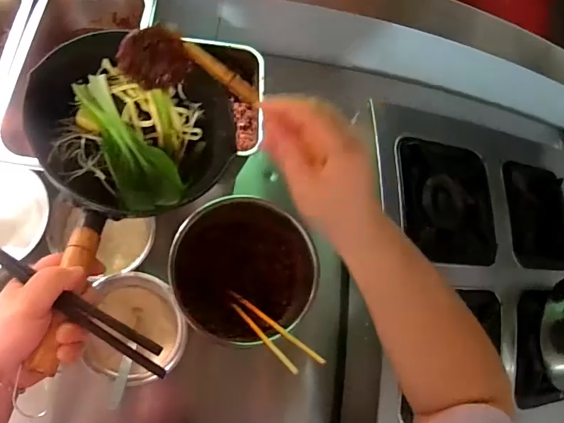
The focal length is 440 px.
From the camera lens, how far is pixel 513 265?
0.644 m

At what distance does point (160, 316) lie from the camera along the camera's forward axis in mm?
547

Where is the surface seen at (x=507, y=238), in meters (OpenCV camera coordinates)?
(0.383, 0.043, 0.660)

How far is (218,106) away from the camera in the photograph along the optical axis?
47.0cm

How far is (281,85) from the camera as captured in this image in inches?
30.58

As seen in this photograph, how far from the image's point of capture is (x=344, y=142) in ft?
0.989

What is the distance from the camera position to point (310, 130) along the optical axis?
297mm

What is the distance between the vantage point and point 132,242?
0.557 meters

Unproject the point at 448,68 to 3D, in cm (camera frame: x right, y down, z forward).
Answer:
(33.2, -26.0, 75.8)

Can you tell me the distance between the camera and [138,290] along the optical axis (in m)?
0.557

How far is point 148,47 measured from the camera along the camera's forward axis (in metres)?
0.346

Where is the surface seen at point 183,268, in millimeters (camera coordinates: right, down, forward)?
(-136, 79, 596)
